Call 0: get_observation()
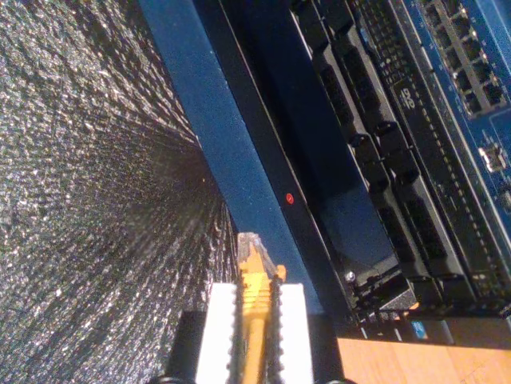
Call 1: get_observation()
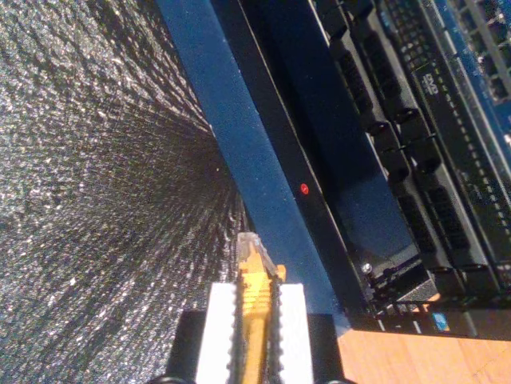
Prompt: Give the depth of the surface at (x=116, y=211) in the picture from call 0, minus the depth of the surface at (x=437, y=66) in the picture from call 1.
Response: 8.0 centimeters

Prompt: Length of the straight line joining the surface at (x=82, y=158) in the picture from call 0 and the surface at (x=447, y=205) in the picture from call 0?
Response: Approx. 26.9 centimeters

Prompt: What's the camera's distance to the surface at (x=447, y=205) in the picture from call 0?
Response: Approx. 32.2 centimeters

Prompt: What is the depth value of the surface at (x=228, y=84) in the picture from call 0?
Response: Approx. 49.9 centimeters

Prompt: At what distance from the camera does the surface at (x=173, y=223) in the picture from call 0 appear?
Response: Approx. 40.2 centimeters

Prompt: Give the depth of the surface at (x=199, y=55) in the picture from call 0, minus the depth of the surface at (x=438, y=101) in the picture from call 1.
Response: 18.4 centimeters

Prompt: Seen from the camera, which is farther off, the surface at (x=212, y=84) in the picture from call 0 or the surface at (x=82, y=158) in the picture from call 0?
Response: The surface at (x=212, y=84) in the picture from call 0

